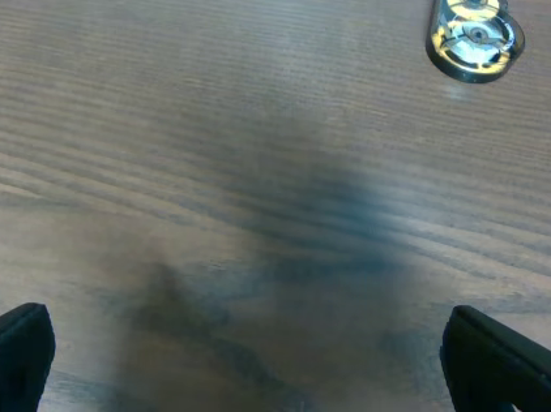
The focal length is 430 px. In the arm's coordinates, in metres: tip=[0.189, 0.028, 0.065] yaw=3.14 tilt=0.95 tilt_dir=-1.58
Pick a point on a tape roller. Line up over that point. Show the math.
Tape roller: at (474, 35)
Going straight down, the gripper lands at: (240, 360)
Error right in the picture: about 0.123 m
Error up in the picture: about 0.159 m
Picture right, in the arm's axes = (cos(yaw), sin(yaw)) = (cos(3.14), sin(3.14)) = (-1.000, 0.002)
Picture up, in the arm's axes = (-sin(yaw), cos(yaw)) = (-0.002, -1.000)
Move = error right * picture right + error up * picture up = 0.123 * (-1.000, 0.002) + 0.159 * (-0.002, -1.000) = (-0.123, -0.159) m
Target = tip + move = (0.189, 0.028) + (-0.123, -0.159) = (0.066, -0.131) m
Distance to move = sqrt((-0.123)^2 + (-0.159)^2) = 0.201 m
Lined up before the move (within 0.02 m)? 0.201 >= 0.02, so no
